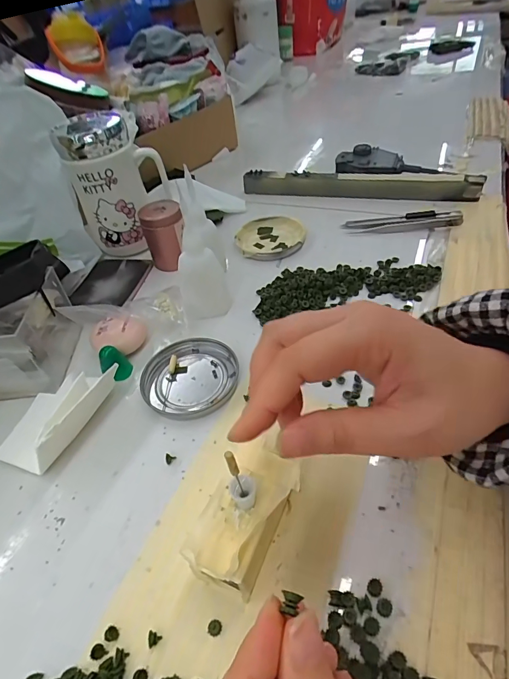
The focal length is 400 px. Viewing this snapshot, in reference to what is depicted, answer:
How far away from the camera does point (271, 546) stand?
236 millimetres

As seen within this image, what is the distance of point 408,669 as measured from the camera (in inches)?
7.38

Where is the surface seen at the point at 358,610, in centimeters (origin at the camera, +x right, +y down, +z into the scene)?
(5.4, 14.0, 20.6)

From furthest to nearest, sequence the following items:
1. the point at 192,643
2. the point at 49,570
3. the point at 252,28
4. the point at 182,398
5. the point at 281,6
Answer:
the point at 281,6
the point at 252,28
the point at 182,398
the point at 49,570
the point at 192,643

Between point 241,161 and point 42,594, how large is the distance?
26.66 inches

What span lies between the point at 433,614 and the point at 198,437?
6.85 inches

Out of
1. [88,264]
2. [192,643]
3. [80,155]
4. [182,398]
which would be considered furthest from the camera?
[88,264]

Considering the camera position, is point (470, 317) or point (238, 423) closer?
point (238, 423)

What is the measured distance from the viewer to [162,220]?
40.7 centimetres

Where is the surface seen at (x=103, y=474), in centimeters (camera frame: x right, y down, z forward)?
(-10.7, 9.5, 28.2)

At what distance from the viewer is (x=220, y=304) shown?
1.234 feet

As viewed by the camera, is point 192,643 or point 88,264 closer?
point 192,643

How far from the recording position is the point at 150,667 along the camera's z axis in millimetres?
201

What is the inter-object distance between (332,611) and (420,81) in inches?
38.74

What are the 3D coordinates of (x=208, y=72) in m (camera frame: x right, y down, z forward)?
(-0.072, -0.413, 0.619)

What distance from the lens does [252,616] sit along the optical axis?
0.700 ft

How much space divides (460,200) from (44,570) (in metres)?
0.54

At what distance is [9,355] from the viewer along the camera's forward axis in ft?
1.00

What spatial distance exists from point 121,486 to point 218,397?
0.09 meters

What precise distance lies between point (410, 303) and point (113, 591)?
31.8 centimetres

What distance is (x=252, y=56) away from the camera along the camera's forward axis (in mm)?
860

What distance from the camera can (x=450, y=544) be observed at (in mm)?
227

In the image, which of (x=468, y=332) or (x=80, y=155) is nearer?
(x=468, y=332)
